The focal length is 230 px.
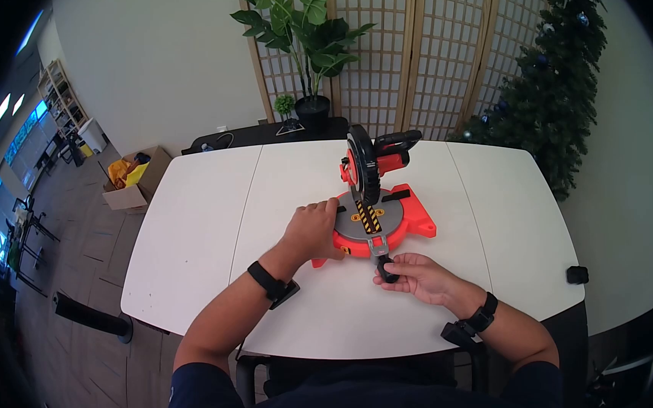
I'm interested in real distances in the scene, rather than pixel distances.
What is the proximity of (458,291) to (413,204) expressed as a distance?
0.214m

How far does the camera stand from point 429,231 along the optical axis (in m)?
0.432

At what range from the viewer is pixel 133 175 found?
4.293ft

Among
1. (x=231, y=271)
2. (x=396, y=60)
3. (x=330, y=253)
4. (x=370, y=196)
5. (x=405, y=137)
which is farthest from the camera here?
(x=396, y=60)

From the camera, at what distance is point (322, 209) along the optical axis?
16.88 inches

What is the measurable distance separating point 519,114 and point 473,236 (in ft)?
2.090

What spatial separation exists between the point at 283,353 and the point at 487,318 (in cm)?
37.9

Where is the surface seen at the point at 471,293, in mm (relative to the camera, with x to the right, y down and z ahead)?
(227, 141, 296)

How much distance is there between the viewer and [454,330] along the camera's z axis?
0.296m

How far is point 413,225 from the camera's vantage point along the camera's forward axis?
445 millimetres

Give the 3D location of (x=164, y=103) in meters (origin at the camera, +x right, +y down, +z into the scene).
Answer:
(-1.228, -0.760, 1.320)

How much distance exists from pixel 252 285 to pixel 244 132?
1156 mm

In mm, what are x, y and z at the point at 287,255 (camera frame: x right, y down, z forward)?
(-62, 80, 361)

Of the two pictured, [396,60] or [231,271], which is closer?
[231,271]

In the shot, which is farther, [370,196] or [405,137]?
[370,196]

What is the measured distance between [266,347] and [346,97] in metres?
1.213

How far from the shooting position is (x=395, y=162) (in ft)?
1.263

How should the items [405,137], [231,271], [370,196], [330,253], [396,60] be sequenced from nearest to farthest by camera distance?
[405,137], [370,196], [330,253], [231,271], [396,60]

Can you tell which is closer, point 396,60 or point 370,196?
point 370,196

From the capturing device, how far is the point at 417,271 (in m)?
0.337

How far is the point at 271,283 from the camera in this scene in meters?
0.337

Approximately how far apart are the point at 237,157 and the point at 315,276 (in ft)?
1.546

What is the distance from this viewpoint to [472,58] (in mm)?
900
